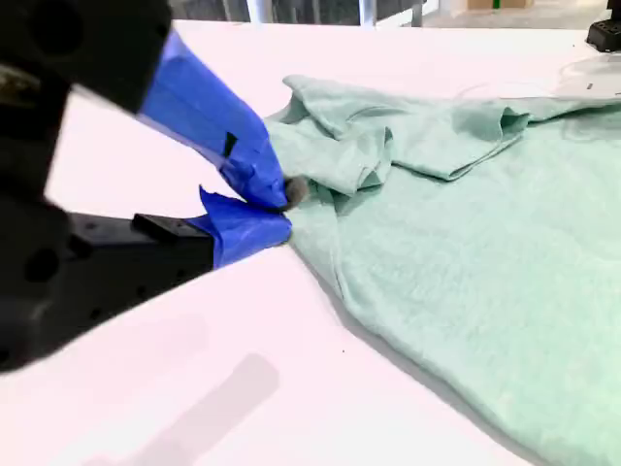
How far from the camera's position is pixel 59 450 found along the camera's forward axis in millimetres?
180

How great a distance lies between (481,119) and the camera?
1.110ft
